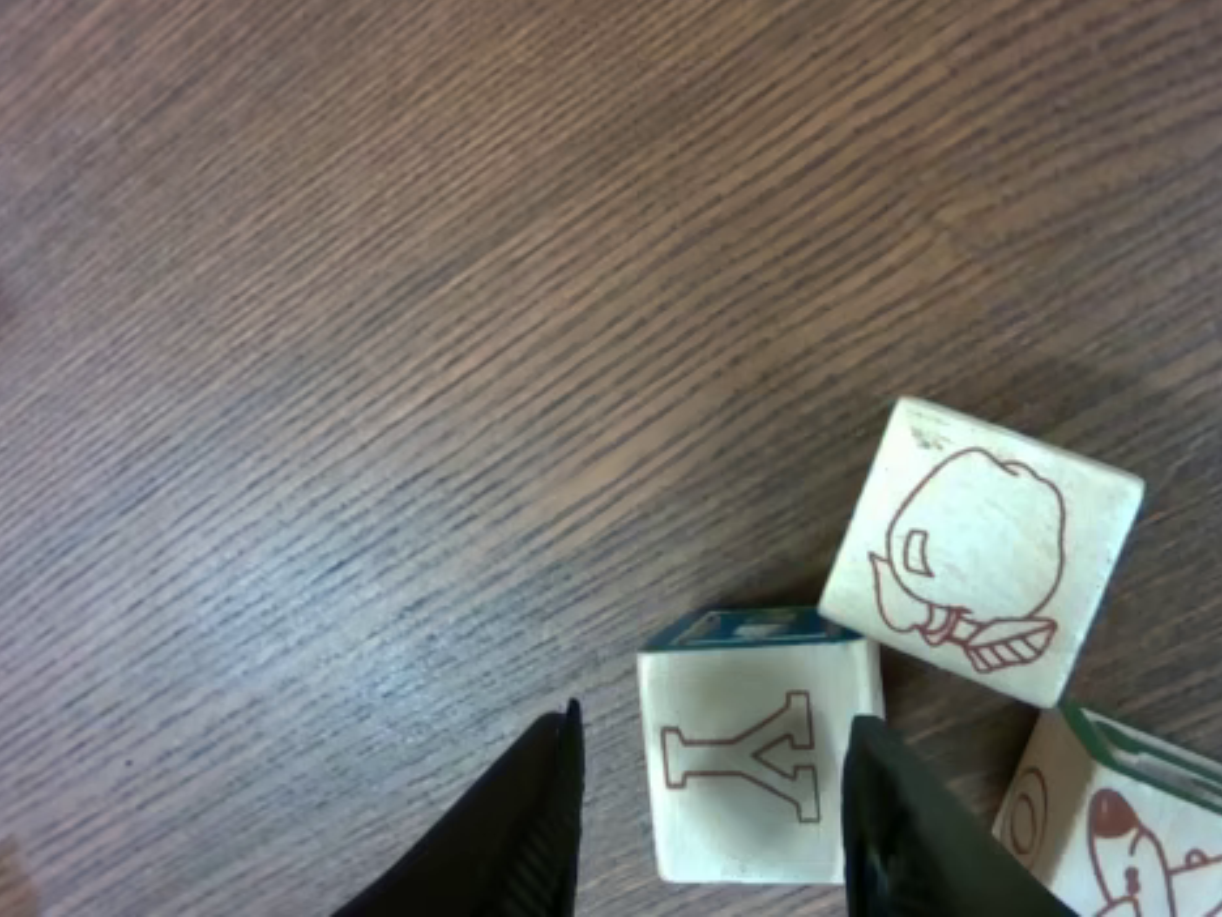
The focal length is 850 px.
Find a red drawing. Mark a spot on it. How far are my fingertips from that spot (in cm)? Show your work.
Where the fingertips would meet: at (710, 755), depth ≈ 9.5 cm
Red drawing: at (763, 756), depth ≈ 10.5 cm
Ahead = object depth - fingertip depth = 10.5 - 9.5 = 1.0 cm
Right of the fingertips ≈ 0.7 cm
Down from the fingertips ≈ 0.4 cm
Straight-line distance = √(ahead² + right² + down²) = √(1.0² + 0.7² + 0.4²) = 1.3 cm
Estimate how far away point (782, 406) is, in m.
0.135
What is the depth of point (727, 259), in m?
0.137
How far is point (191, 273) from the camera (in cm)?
15.9
